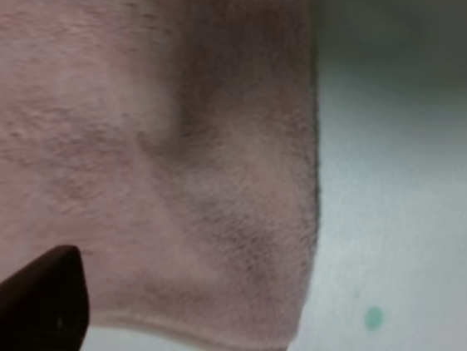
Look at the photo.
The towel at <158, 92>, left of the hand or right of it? left
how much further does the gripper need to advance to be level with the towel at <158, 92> 61 mm
